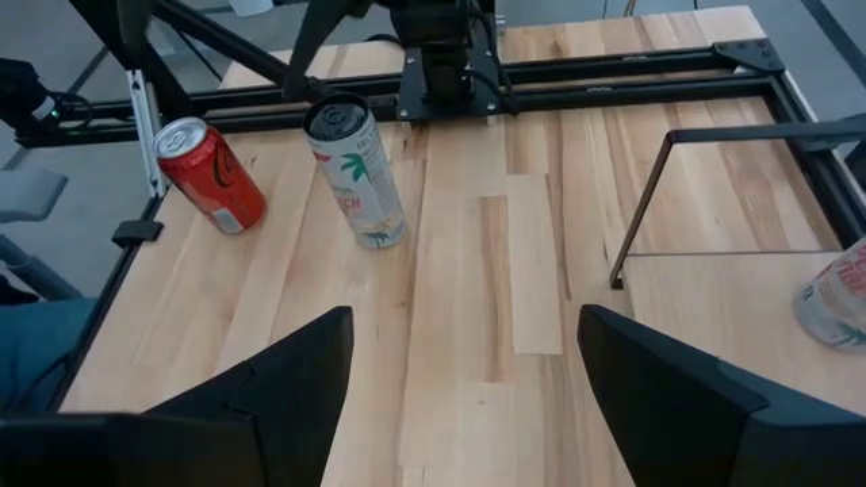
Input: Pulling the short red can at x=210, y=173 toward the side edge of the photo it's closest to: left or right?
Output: left
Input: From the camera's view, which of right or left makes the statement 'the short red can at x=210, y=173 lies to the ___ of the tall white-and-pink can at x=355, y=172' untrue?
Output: right
